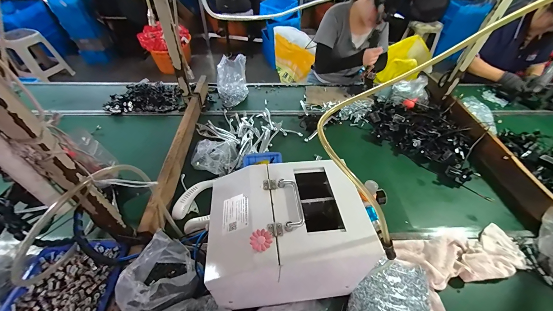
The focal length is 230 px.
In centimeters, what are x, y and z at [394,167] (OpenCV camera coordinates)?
(45.6, 4.7, 89.8)

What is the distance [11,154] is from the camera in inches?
13.76

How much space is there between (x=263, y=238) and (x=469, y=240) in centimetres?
64.5

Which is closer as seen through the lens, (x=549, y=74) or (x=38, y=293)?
(x=38, y=293)

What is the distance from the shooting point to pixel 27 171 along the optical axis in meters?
0.377

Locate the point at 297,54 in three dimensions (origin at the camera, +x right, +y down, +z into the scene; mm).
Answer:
(159, -751, 1740)

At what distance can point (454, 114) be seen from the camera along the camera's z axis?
1.018 metres

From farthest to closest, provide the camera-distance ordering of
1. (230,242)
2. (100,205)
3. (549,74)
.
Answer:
(549,74), (100,205), (230,242)

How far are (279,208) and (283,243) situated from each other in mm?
72

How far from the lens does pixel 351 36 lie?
1.179m

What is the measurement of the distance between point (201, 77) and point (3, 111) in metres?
0.902

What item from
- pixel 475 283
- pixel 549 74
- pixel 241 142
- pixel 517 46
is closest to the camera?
pixel 475 283

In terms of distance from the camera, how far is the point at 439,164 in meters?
0.884

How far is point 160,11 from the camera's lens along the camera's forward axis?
789 mm

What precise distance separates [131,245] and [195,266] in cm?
18.7

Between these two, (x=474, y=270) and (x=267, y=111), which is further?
(x=267, y=111)

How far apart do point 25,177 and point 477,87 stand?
71.92 inches

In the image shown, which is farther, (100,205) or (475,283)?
(475,283)

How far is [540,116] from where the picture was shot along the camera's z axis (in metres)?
1.122

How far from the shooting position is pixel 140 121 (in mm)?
1079

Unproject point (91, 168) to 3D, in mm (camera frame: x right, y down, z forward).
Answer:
(-375, 26, 473)

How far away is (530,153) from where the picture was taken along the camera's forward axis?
90.4 centimetres

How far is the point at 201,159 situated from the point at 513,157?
108.0 cm
